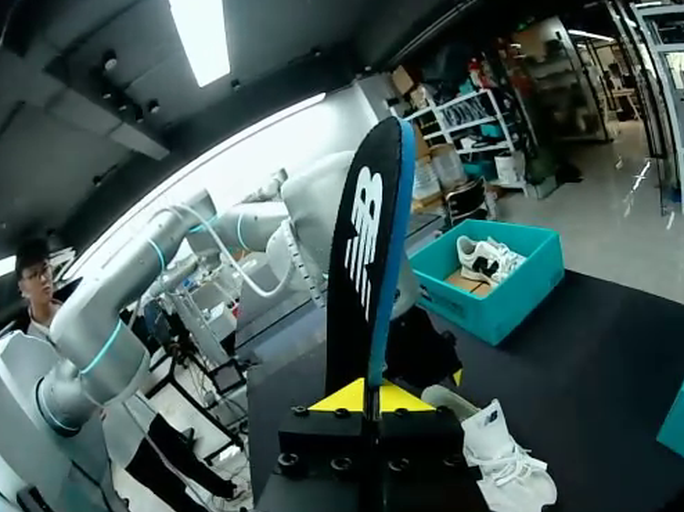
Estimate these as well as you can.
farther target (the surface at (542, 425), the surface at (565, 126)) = the surface at (565, 126)
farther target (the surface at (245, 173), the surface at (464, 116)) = the surface at (245, 173)
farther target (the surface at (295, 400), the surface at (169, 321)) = the surface at (169, 321)
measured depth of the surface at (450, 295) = 64 cm
